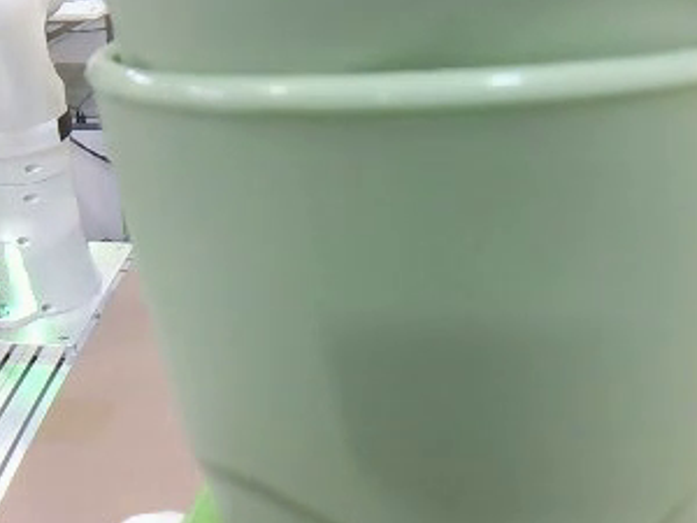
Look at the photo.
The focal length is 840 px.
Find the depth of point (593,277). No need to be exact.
It's 6 cm away.

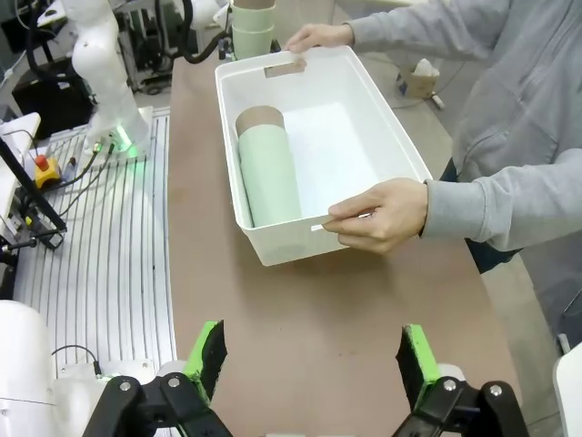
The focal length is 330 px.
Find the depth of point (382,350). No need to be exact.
It's 52 cm away.

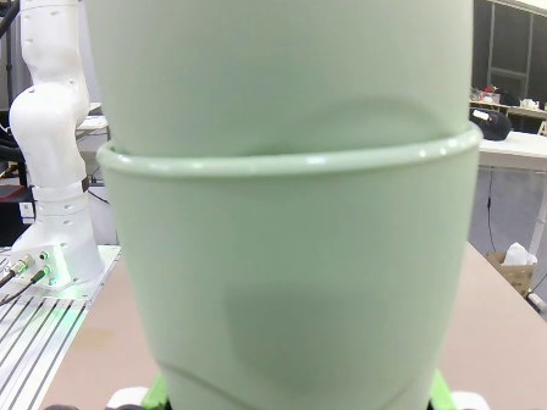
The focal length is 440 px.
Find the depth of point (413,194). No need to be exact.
It's 6 cm away.

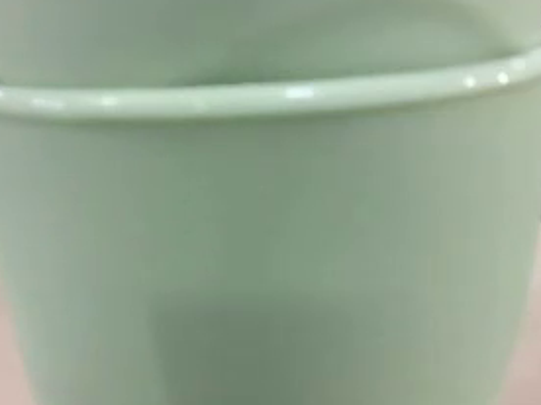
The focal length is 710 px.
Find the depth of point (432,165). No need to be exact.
It's 6 cm away.

